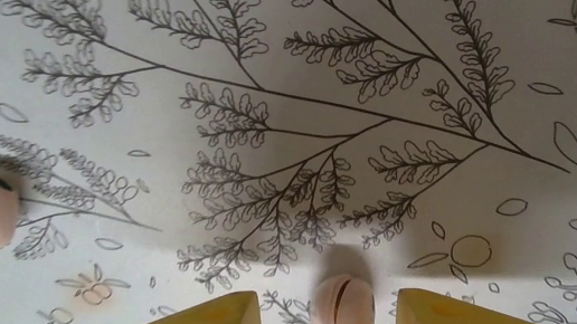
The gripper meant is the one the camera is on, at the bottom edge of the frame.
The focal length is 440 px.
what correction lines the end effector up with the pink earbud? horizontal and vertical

right: 0.003 metres, down: 0.001 metres

